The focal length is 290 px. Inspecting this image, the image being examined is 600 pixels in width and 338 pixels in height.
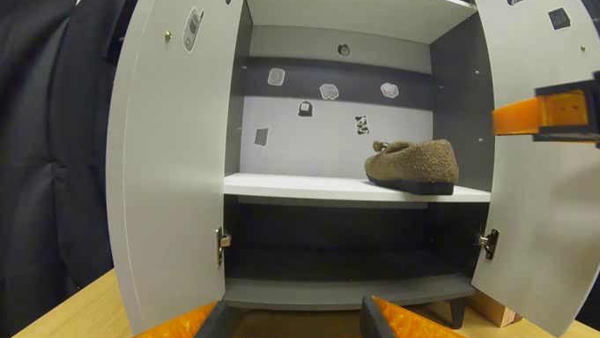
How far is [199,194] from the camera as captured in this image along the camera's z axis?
317 mm

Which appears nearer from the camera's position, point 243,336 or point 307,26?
point 243,336

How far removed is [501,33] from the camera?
349 millimetres

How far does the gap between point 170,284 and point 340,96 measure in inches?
24.87

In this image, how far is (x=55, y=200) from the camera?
67.6cm

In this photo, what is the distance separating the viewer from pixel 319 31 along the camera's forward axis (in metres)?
0.686

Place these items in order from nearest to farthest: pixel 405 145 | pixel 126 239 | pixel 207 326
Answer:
pixel 207 326, pixel 126 239, pixel 405 145

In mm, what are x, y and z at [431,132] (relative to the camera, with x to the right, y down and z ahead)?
(367, -116, 724)

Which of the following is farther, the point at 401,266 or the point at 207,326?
the point at 401,266

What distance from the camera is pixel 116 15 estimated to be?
0.774 metres

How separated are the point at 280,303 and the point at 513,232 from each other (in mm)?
394

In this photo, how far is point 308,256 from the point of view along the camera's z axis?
64.5cm

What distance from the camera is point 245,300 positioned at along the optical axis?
42.3 centimetres

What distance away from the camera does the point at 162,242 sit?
0.715 feet

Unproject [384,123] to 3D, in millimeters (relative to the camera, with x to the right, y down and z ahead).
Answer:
(225, -139, 719)

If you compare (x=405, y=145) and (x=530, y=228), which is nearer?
(x=530, y=228)

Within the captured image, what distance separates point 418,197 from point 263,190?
228 millimetres

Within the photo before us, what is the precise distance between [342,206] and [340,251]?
0.129 metres

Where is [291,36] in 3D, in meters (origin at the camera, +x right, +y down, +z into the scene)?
(-0.022, -0.406, 0.686)

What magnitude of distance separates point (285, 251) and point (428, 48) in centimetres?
75.2

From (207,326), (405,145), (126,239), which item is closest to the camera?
(207,326)

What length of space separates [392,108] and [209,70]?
541mm

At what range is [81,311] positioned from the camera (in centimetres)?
43.9
